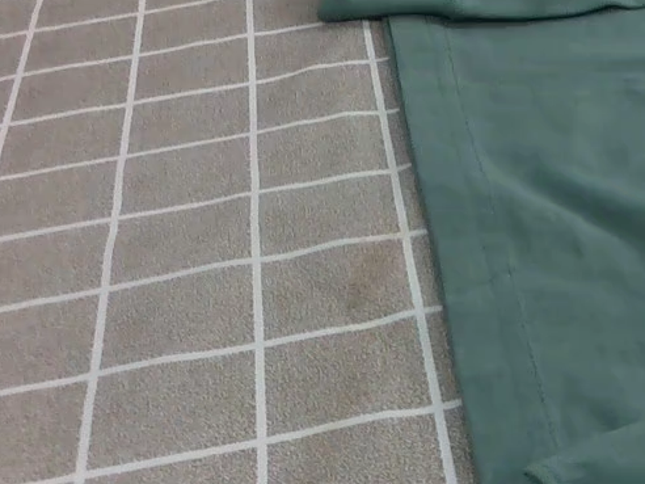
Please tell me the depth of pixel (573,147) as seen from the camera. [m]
around 0.398 m
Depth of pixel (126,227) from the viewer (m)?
around 0.409 m
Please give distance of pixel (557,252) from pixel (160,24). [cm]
around 24.3 cm
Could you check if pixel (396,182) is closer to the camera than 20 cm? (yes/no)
no
